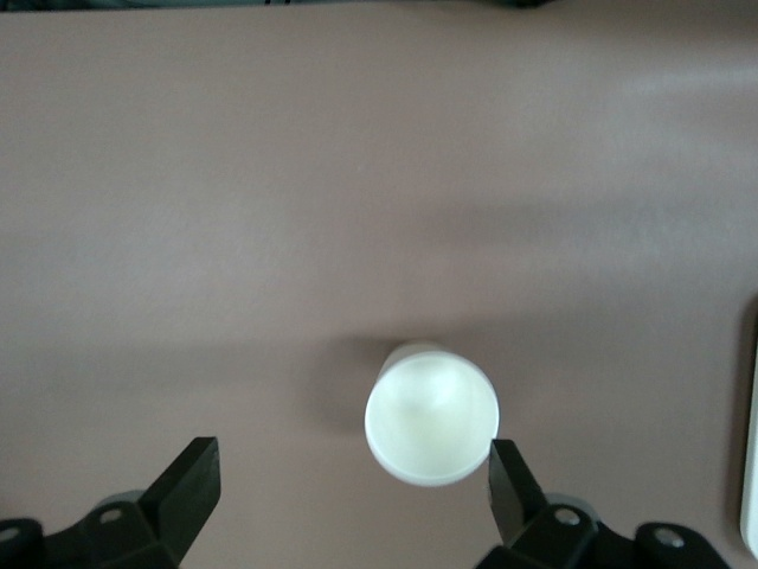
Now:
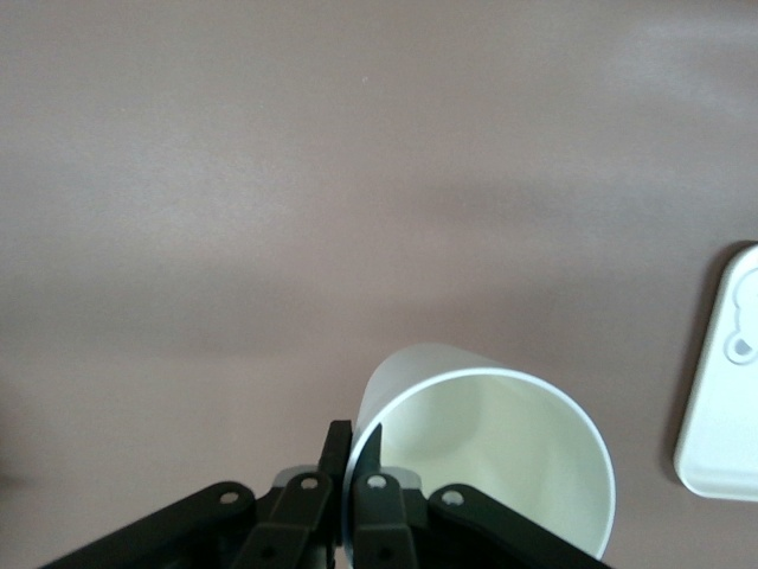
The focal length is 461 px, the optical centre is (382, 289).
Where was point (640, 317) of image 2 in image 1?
[677, 379]
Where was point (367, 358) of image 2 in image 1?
hidden
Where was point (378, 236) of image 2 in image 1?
[389, 325]
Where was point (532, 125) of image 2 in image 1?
[536, 195]
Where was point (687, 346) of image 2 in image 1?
[735, 405]
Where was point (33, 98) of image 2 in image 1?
[34, 226]
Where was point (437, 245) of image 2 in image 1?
[452, 328]
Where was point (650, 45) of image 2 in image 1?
[646, 104]
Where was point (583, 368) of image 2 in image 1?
[624, 440]
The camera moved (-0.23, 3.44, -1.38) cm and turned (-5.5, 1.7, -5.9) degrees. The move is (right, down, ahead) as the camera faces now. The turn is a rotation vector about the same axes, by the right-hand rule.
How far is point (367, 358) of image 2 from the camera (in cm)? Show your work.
Same point in image 1: hidden, so can't triangulate
Depth by eye: about 37.3 cm
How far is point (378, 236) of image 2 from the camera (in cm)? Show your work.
Same point in image 1: (389, 325)
Lens distortion: small
Without the rotation = (389, 325) rotated by (5.5, -1.7, 5.9) degrees = (374, 281)
Shift in y = 281 - 236 = 45 px
Pixels from centre = 281 - 289 = -8 px
Depth = (focal length * move down - pixels from centre * move ahead) / shift = (461 * 3.44 - (-8) * (-1.38)) / 45 = (1585.84 - 11.04) / 45 = 1574.8 / 45 = 35.0 cm
